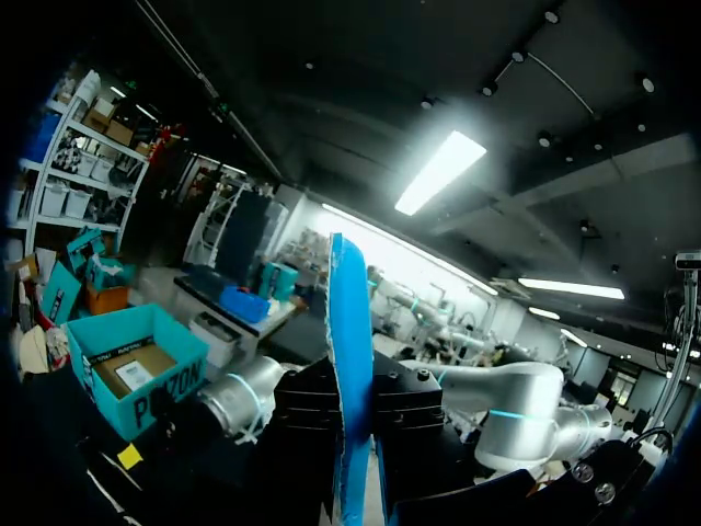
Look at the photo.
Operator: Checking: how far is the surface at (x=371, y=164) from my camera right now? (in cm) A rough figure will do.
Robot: 445
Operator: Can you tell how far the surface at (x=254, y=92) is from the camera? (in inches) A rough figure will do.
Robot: 93
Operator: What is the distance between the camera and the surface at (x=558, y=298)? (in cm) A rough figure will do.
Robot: 463
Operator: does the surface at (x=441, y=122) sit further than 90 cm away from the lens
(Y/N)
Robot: Y
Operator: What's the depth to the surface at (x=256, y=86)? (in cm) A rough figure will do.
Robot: 225
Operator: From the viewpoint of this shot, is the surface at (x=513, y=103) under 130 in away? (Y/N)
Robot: Y
